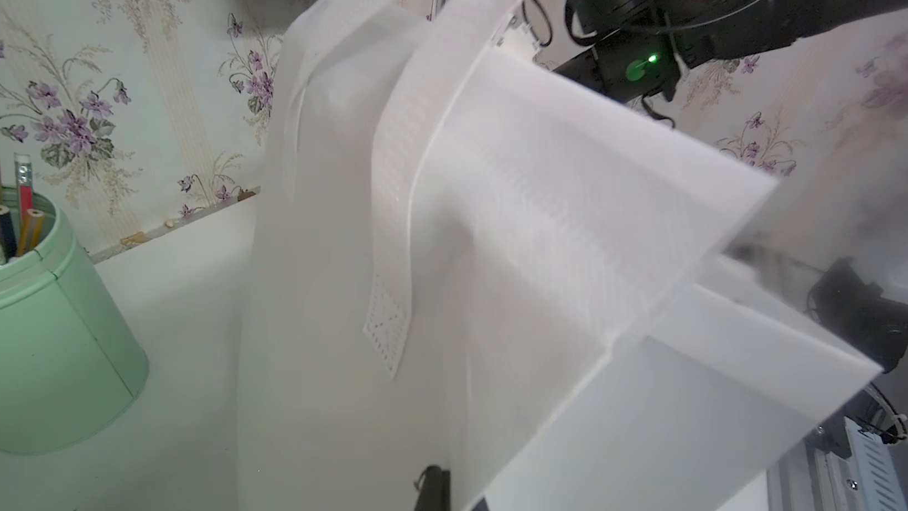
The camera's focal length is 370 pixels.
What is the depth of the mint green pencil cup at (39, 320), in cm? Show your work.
True size ≈ 17.8 cm
Edges: (39, 194), (39, 453)
Size in pixels = 453 - 194 = 259 px
Distance from the camera = focal length · true size / size in pixels = 370 · 17.8 / 259 = 25.4 cm
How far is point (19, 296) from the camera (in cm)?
21.7
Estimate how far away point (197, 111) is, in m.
0.48
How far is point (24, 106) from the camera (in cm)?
35.4
